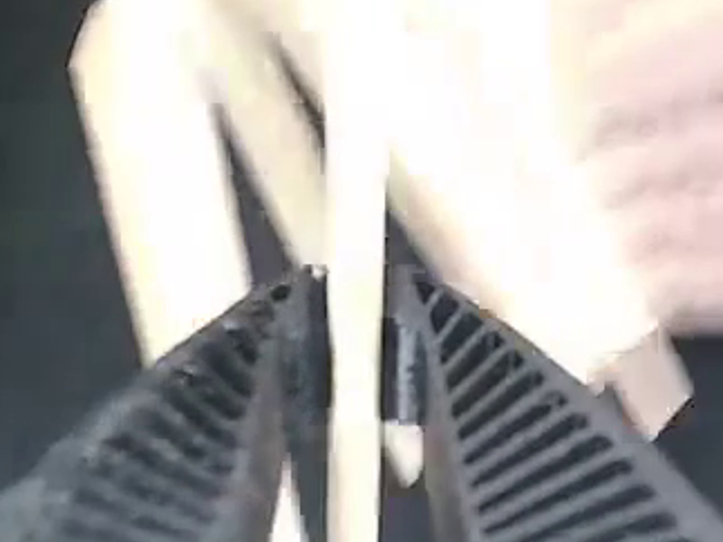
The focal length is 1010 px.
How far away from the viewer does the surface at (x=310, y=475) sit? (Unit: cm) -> around 27.1 centimeters
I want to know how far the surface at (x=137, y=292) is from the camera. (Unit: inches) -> around 10.2 inches
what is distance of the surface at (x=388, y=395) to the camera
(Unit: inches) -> around 5.2 inches
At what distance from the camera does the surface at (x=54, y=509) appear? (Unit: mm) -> around 93 millimeters
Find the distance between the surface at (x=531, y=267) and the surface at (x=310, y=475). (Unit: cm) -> around 8.2 centimeters
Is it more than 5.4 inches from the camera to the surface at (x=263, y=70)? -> yes
